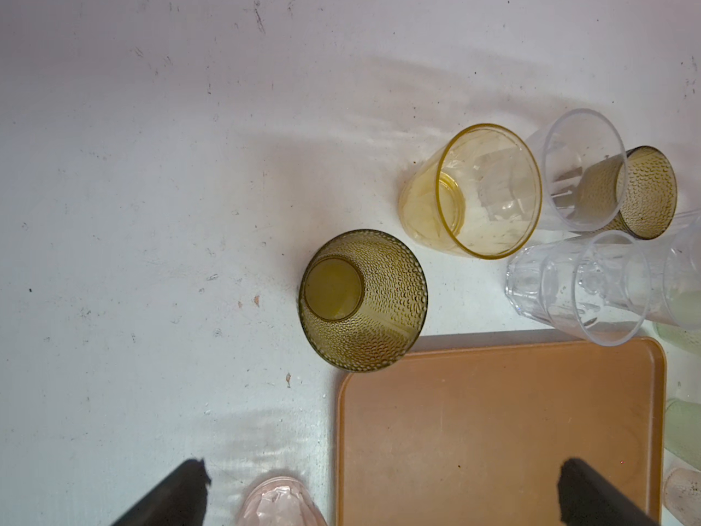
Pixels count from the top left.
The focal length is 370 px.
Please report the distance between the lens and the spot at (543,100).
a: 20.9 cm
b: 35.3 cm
b
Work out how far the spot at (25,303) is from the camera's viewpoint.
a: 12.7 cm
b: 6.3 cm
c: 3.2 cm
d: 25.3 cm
d
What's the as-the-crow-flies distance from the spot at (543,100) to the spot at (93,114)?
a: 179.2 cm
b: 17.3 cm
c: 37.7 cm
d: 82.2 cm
c
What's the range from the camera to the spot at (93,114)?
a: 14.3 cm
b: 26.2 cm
b
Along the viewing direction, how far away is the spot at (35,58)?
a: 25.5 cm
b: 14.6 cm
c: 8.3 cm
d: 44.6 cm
a
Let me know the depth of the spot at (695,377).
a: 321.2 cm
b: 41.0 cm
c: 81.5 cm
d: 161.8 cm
b
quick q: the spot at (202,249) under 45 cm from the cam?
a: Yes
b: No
a
